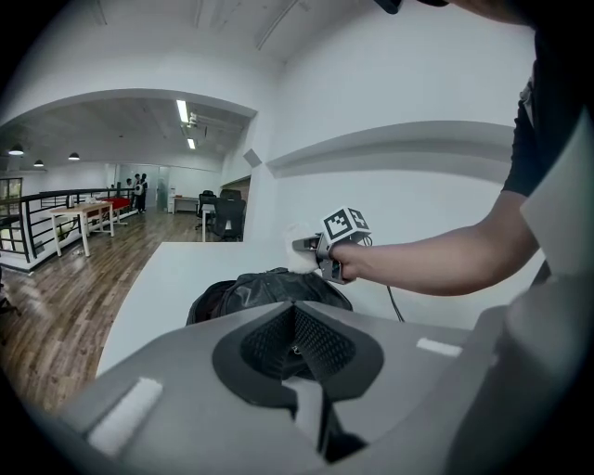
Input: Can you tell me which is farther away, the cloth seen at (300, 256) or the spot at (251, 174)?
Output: The spot at (251, 174).
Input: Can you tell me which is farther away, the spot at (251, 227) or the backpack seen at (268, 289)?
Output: The spot at (251, 227).
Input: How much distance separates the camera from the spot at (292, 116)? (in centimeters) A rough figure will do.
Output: About 105cm.
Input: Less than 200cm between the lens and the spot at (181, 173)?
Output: No.
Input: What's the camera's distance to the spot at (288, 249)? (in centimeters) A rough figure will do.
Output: About 41cm.
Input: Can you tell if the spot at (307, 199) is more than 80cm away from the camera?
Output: Yes.
